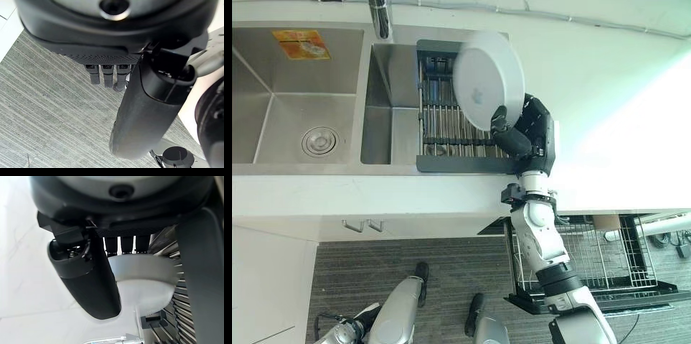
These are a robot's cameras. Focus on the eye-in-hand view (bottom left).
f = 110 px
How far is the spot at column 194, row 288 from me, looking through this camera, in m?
The depth is 0.077 metres.
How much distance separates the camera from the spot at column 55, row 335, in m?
Its depth is about 0.524 metres.
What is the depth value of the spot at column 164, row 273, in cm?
Close to 13.4 centimetres.
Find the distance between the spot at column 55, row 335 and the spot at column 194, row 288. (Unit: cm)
Straight line: 65.7 centimetres.
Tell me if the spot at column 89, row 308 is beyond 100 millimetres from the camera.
No.
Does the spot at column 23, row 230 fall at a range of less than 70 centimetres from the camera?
Yes.
